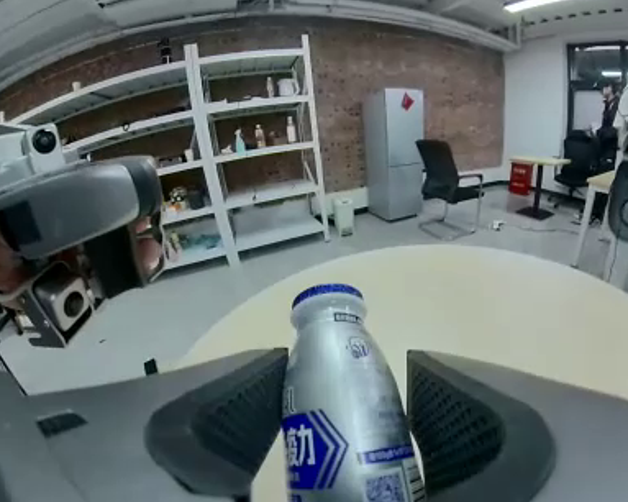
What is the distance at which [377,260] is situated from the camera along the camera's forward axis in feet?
1.99

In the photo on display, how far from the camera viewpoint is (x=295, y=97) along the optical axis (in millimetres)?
1833

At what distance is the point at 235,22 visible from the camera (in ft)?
6.18

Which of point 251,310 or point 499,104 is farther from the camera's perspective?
point 499,104

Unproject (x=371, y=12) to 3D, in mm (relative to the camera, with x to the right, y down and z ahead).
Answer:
(530, -2546, 1899)

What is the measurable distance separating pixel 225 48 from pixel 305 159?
144.3 cm

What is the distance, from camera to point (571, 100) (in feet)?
6.58

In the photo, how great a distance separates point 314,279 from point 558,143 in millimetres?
4325

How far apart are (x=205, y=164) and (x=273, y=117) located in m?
0.92

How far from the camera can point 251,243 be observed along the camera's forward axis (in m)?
2.34

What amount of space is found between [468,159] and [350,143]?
205.0cm

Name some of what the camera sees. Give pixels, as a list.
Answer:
- bottle (346, 455)

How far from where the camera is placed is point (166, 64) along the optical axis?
1.48m

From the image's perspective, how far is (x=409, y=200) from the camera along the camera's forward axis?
2624mm

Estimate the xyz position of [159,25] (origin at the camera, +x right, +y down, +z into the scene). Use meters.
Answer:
(-1.537, -2.014, 1.614)

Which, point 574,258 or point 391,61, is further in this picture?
point 391,61

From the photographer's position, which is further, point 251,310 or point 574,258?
point 574,258

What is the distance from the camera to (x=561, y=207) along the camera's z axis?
225.4 cm
